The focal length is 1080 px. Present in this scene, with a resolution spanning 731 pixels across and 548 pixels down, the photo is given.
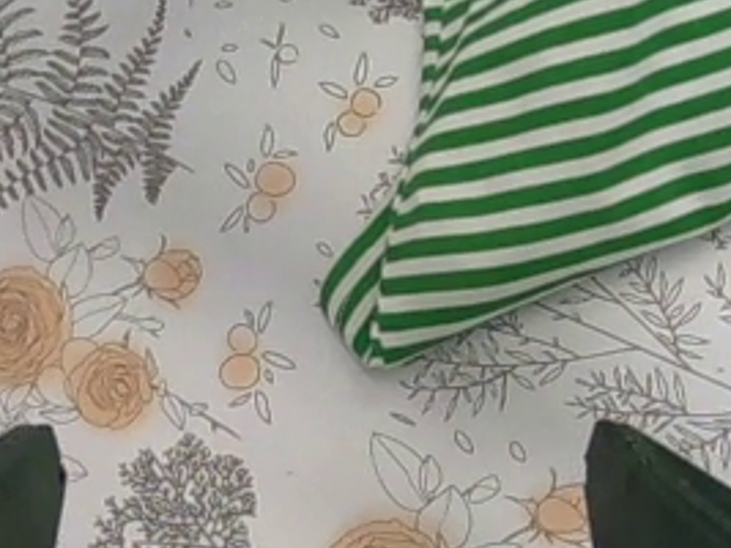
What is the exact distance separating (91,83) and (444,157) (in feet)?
0.445

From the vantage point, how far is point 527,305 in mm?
313

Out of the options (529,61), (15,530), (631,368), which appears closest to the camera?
(15,530)

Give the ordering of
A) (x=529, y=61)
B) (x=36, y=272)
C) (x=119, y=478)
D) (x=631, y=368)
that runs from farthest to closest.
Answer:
(x=36, y=272) > (x=119, y=478) > (x=631, y=368) > (x=529, y=61)

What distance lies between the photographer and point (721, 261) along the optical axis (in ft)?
0.997

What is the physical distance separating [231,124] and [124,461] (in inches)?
4.38

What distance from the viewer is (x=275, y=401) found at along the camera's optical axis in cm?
32.2

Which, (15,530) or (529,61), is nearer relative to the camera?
(15,530)

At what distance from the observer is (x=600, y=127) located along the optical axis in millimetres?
273

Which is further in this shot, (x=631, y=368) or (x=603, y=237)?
(x=631, y=368)

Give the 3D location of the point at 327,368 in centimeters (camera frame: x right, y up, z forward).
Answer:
(-1.2, -2.8, 32.1)

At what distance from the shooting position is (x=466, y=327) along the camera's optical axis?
29.4 cm

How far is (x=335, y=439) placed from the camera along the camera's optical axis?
12.44 inches

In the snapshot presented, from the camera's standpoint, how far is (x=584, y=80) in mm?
271

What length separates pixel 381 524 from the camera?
308 mm

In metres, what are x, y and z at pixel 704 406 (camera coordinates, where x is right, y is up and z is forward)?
(0.093, -0.037, 0.296)

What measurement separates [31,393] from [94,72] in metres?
0.109

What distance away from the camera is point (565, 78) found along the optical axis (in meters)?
0.273

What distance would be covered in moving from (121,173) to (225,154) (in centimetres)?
3.6

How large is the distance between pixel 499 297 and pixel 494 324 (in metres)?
0.029

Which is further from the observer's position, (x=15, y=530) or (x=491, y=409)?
(x=491, y=409)

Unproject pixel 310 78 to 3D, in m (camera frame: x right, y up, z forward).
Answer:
(-0.018, 0.062, 0.343)

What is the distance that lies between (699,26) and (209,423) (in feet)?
0.582
